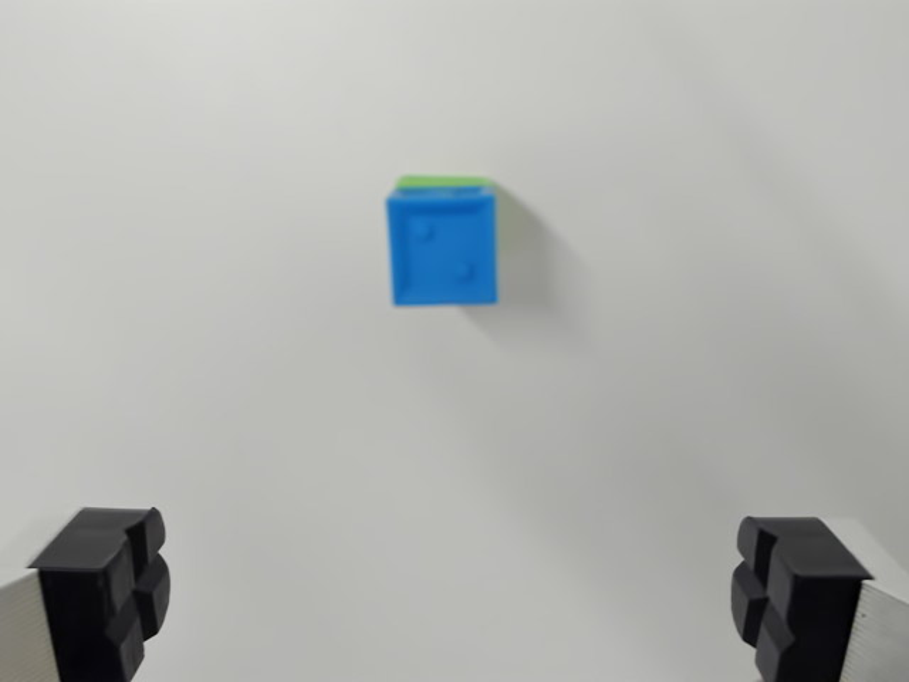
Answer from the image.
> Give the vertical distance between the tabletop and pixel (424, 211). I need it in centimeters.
9.9cm
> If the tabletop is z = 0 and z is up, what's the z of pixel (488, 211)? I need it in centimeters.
10.0cm
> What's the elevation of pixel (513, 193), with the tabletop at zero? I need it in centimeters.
0.0cm
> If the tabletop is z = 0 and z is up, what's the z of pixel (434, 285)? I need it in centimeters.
10.1cm
